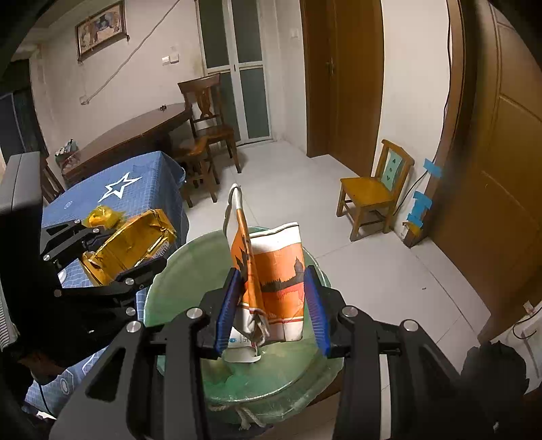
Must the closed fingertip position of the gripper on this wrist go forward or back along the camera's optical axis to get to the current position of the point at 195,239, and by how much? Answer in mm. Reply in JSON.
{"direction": "forward", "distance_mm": 175}

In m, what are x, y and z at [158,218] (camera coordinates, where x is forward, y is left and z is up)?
(0.167, 0.102, 0.006)

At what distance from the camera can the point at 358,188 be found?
3.628ft

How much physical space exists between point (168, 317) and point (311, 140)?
199.2 centimetres

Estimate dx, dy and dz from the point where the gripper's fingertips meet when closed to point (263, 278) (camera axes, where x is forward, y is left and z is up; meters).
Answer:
(0.004, 0.007, 0.002)

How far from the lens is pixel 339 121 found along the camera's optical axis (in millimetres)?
1652

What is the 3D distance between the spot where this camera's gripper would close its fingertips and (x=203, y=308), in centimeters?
5.5

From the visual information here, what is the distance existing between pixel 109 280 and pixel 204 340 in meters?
0.119

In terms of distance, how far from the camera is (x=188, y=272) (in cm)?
29.4

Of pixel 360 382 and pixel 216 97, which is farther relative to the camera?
pixel 216 97

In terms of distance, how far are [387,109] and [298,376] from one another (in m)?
1.255

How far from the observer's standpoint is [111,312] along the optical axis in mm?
92

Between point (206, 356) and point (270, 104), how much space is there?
8.218ft

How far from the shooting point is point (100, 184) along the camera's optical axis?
49.5 centimetres

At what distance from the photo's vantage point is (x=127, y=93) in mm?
1427

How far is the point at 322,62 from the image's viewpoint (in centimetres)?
139.2

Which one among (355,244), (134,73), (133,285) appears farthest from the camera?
(134,73)

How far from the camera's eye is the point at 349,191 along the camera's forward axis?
1.097m

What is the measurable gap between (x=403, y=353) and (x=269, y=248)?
10.6 centimetres

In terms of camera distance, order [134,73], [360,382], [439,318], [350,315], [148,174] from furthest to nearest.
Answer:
[134,73], [439,318], [148,174], [350,315], [360,382]

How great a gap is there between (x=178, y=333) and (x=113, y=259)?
120 millimetres

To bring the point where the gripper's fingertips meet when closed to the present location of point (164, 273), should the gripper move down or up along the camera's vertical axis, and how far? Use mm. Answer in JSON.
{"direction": "down", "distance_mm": 33}

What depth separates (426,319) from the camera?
2.465 feet

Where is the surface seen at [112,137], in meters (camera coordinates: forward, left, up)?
(1.042, 1.121, 0.607)

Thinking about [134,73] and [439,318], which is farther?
[134,73]

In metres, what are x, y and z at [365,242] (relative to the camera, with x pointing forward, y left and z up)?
(1.156, -0.546, -0.105)

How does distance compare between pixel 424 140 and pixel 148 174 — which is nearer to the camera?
pixel 148 174
